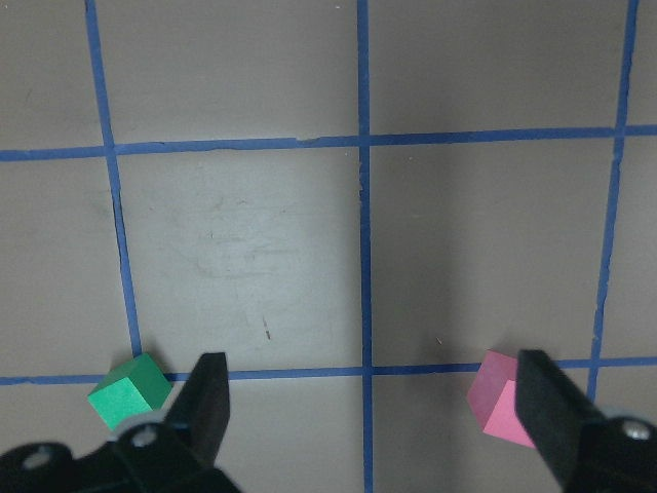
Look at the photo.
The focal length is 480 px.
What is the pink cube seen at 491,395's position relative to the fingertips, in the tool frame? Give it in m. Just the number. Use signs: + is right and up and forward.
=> [+0.131, -0.166, +0.277]
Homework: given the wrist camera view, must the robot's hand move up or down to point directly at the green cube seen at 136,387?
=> down
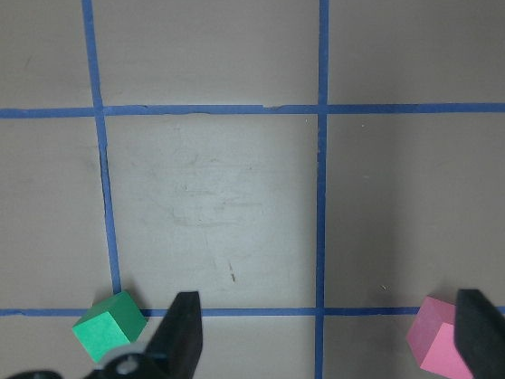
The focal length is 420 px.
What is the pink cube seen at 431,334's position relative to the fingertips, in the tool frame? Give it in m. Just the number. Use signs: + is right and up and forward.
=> [+0.128, -0.169, +0.273]
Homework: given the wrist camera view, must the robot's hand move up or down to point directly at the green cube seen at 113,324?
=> down
